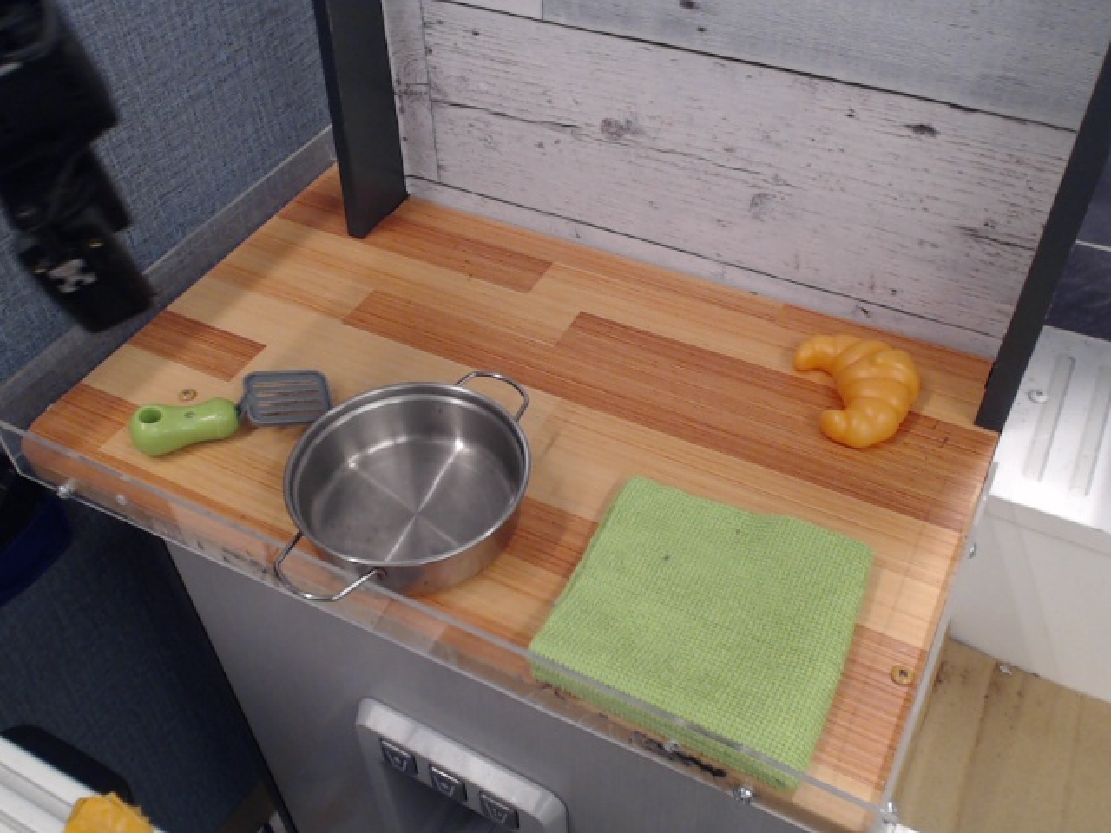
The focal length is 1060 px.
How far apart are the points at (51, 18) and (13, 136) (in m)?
0.042
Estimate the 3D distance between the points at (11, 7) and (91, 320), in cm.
10.6
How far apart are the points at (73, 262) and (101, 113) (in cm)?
5.1
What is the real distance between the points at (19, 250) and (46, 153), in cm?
3.3
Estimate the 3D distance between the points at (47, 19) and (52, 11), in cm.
1.3
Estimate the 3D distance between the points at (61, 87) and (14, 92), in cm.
1.4
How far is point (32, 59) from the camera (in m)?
0.327
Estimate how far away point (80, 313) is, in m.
0.370
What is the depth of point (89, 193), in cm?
40.9
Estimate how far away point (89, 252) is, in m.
0.352
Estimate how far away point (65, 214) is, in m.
0.349
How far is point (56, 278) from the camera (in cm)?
35.3
